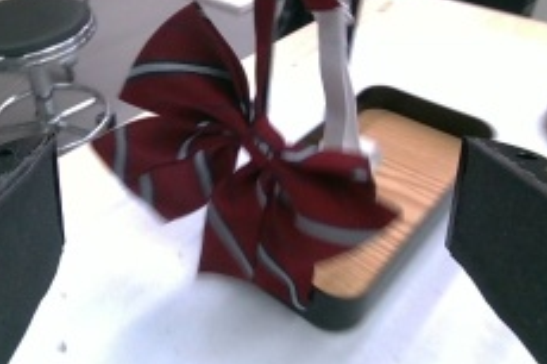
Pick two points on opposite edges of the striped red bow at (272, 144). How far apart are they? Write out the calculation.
True size: about 12.7 cm
Opposite edges: (165, 22), (358, 241)
Size in the image = sqrt((358 - 165)^2 + (241 - 22)^2) = 292 px
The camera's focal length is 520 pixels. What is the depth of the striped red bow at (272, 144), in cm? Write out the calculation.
Distance from the camera = focal length * true size / size in the image = 520 * 12.7 / 292 = 22.6 cm
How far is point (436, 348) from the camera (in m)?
0.258
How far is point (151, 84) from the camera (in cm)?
23.5
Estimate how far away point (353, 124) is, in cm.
23.0
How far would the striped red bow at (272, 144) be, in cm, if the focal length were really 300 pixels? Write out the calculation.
Distance from the camera = focal length * true size / size in the image = 300 * 12.7 / 292 = 13.0 cm
